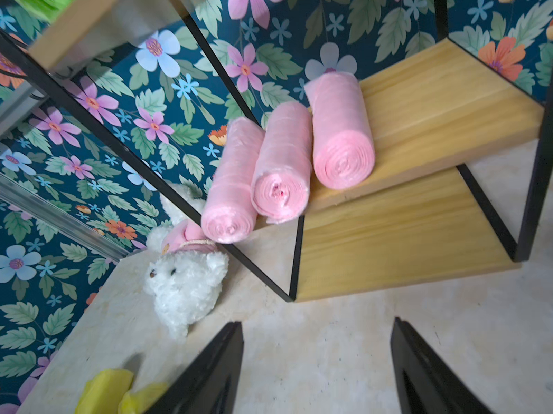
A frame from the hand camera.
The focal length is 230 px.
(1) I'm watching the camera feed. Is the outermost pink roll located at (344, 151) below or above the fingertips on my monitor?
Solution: above
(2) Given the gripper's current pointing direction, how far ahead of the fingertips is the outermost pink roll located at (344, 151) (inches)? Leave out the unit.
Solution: 4.1
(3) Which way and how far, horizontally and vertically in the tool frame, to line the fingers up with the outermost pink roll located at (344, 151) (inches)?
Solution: right 0.8 / up 1.7
